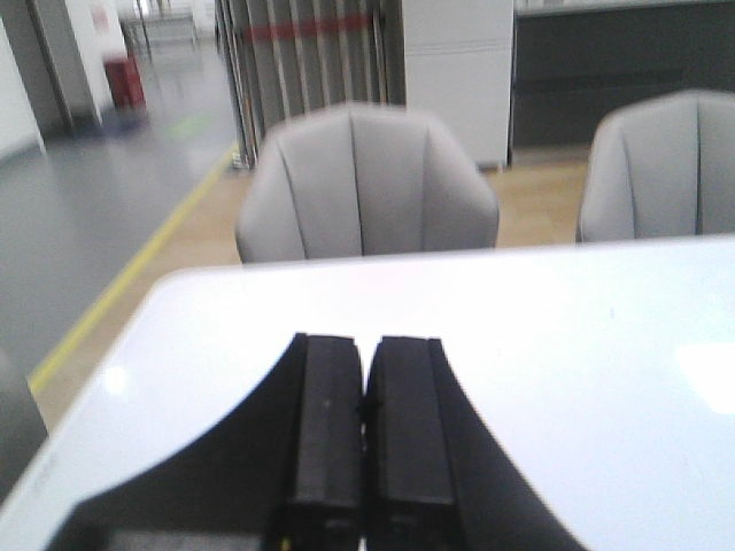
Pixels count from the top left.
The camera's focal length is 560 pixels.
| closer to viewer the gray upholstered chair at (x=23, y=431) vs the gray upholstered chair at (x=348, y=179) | gray upholstered chair at (x=23, y=431) |
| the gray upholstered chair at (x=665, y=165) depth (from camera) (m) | 1.012 |
